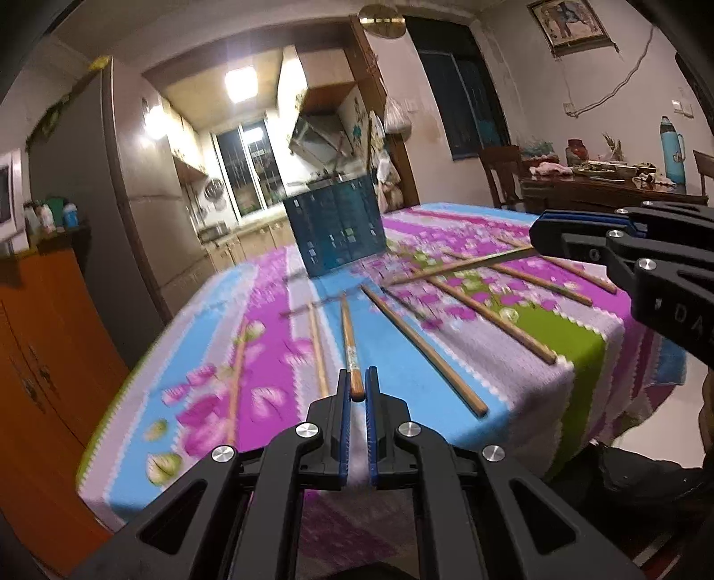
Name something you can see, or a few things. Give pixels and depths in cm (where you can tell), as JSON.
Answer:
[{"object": "tablecloth", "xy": [277, 357], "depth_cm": 25.3}, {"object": "chopstick", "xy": [349, 344]}, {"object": "blue basket", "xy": [337, 223], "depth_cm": 41.8}, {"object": "ceiling lamp", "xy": [241, 83], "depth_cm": 192.7}]

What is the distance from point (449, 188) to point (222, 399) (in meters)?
1.865

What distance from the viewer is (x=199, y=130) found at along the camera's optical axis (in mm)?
2619

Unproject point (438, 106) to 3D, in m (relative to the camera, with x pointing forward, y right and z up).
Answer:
(1.511, 0.584, 1.398)

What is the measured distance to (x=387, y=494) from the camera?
12.3 cm

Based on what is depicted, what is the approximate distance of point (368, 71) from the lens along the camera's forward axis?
1.299 meters

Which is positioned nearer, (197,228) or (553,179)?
(553,179)

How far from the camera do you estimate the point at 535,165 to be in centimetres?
158.3

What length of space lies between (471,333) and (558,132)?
7.843 ft

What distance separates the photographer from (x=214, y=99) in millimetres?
2028

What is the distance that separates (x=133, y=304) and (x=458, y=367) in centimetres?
105.0

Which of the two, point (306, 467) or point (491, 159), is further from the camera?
point (491, 159)

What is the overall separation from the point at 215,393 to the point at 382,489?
0.683ft

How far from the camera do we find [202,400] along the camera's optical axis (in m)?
0.215

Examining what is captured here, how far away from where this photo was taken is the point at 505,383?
149 millimetres

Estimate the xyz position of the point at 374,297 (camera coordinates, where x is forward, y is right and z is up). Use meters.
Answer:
(0.306, 0.020, 0.007)

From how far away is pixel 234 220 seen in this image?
3.238 metres

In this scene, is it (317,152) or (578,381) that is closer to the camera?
(578,381)
